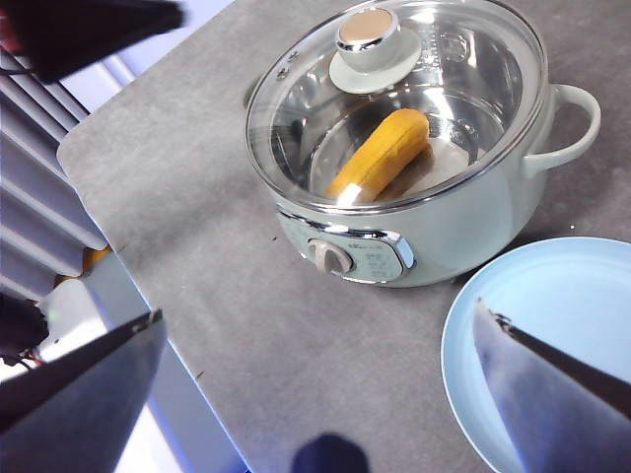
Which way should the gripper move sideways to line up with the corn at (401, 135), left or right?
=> right
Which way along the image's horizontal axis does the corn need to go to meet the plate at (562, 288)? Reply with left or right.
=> right
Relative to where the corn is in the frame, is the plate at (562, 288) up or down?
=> down
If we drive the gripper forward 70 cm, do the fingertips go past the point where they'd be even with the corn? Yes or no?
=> yes
